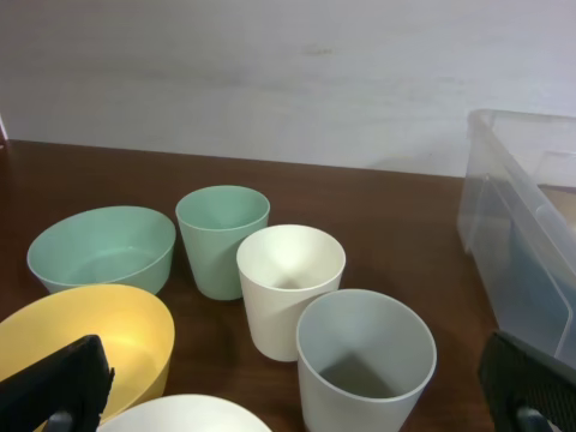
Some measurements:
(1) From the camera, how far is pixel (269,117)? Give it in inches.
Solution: Roughly 23.6 in from the viewpoint.
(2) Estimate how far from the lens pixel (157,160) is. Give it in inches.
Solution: Estimated at 24.4 in.
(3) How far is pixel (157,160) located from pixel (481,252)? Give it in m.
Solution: 0.480 m
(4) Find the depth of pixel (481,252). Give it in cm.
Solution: I'd estimate 38.1 cm.
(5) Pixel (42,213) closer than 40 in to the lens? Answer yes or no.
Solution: yes
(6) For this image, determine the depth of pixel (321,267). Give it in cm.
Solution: It's 31.0 cm away.
